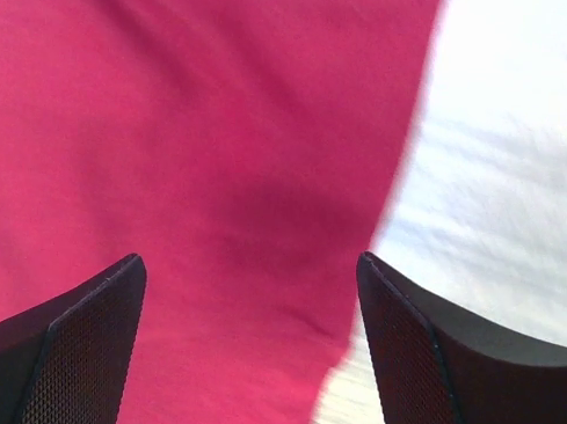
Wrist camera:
Along the viewing direction, how far away is the spot at pixel (494, 161)? 0.174 meters.
Which of the two, the spot at pixel (172, 152) or the spot at pixel (7, 315), is further from the camera? The spot at pixel (7, 315).
Depth estimate for the spot at pixel (437, 52), please. 0.159 meters.
For this image, determine the depth of the spot at pixel (121, 231). 0.187 meters.
For the log: distance between the spot at pixel (494, 161) and the spot at pixel (172, 152)? 0.123 meters.
Is the spot at pixel (451, 314) or the spot at pixel (362, 329) the nearer one? The spot at pixel (451, 314).
